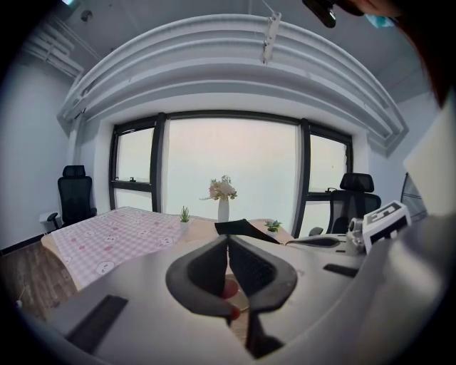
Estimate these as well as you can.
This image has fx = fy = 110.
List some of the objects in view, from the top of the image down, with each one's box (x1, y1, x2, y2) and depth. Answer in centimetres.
1. white flower vase: [218, 199, 229, 222]; 68.0 cm
2. green potted plant: [180, 206, 190, 231]; 62.1 cm
3. black cloth: [214, 219, 279, 245]; 67.2 cm
4. green potted plant: [264, 220, 282, 237]; 55.8 cm

